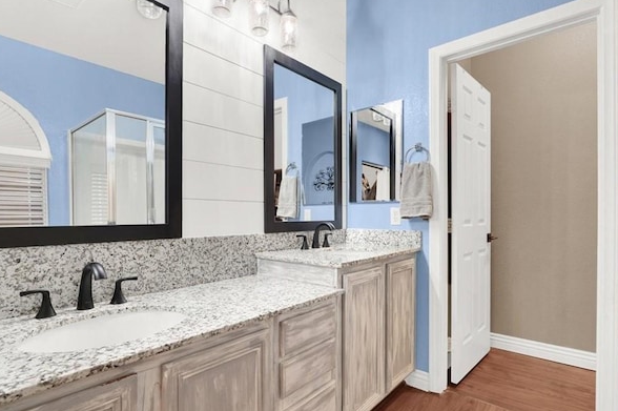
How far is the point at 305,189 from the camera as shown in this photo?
2.23 m

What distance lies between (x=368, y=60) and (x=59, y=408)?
2.51 m

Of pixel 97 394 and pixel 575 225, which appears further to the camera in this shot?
pixel 575 225

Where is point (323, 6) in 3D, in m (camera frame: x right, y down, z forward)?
(0.10, -1.41, 2.39)

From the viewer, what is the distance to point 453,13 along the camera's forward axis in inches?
83.4

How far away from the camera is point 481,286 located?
258 centimetres

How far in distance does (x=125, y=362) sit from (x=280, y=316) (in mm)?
560

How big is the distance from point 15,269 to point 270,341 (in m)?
0.86

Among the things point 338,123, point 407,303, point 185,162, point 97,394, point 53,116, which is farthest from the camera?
point 338,123

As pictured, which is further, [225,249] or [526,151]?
[526,151]

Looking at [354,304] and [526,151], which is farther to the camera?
[526,151]

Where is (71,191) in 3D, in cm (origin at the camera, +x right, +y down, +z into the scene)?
(-87, -5, 121)

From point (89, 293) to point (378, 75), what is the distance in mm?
2184

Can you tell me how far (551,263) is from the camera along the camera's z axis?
268 cm

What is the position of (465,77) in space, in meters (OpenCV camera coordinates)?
(1.10, -0.90, 2.38)

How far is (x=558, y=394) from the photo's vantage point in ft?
7.04

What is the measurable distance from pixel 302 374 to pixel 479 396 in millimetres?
1462

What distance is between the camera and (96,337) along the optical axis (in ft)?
3.68

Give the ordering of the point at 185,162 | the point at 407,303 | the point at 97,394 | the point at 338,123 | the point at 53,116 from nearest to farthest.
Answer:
the point at 97,394, the point at 53,116, the point at 185,162, the point at 407,303, the point at 338,123

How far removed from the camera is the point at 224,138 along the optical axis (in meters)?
1.71

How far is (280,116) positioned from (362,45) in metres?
0.99

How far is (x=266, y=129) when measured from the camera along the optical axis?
1925 mm

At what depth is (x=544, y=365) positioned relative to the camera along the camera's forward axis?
101 inches
